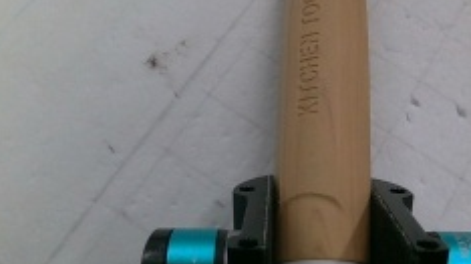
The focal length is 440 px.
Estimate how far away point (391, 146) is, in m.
0.121
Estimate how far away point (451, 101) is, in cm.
12.7
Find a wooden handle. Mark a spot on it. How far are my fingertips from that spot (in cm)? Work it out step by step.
Where the fingertips would meet: at (313, 222), depth: about 11.4 cm
Wooden handle: at (325, 121), depth: about 8.6 cm
Forward = object depth - fingertip depth = 8.6 - 11.4 = -2.8 cm
Right of the fingertips: about 0.0 cm
Down from the fingertips: about -2.1 cm
Straight-line distance = sqrt(forward^2 + right^2 + down^2) = sqrt((-2.8)^2 + 0.0^2 + (-2.1)^2) = 3.5 cm
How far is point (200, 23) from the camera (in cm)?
12.4
